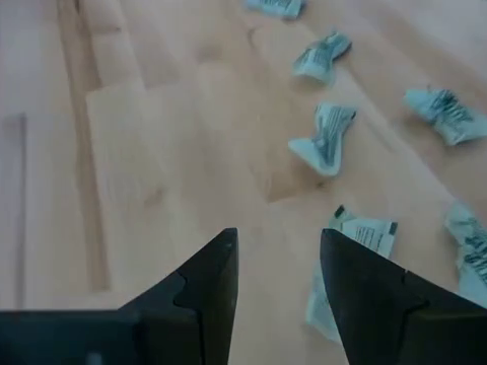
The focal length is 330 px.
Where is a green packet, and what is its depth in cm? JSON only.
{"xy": [463, 125], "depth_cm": 18.2}
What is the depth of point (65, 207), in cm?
18.9
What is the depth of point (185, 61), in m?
0.250
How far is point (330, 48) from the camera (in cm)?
22.8
